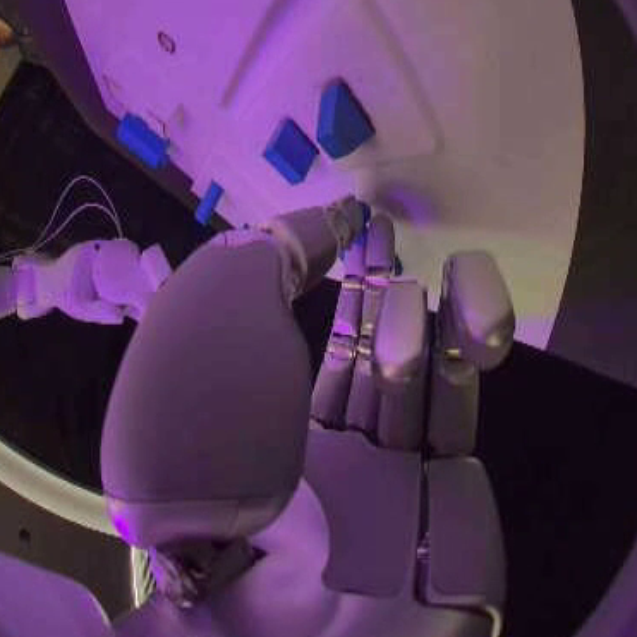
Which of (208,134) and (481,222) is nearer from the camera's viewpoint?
(481,222)

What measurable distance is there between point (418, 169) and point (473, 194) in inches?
1.05

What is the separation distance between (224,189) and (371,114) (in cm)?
18.6

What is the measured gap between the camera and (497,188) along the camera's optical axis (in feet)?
0.241

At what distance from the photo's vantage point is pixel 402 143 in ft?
0.247

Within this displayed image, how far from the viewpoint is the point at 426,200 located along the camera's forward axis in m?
0.104

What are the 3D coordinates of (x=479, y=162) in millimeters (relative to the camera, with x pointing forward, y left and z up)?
(70, -64, 46)

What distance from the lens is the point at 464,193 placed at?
8.7 centimetres

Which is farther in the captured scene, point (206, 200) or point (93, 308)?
point (93, 308)

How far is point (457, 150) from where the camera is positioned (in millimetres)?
71

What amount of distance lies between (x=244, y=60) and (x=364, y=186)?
81mm

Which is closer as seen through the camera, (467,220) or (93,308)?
(467,220)

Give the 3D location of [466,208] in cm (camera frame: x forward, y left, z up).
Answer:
(9.3, -7.1, 4.0)

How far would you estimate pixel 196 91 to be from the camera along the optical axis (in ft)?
0.348

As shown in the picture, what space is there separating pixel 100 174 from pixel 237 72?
636 mm

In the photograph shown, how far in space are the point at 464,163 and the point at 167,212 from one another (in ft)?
2.122

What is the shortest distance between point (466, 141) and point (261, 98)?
0.094 m

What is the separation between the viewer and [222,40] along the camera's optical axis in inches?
2.44

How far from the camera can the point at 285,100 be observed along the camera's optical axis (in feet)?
0.275

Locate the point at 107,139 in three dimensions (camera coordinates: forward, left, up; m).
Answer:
(0.359, 0.533, 0.357)

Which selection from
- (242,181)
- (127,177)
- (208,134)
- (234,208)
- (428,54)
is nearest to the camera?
(428,54)

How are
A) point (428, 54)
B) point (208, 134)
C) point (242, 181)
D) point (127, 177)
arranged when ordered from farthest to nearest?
point (127, 177) → point (242, 181) → point (208, 134) → point (428, 54)

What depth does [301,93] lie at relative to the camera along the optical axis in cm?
7.7
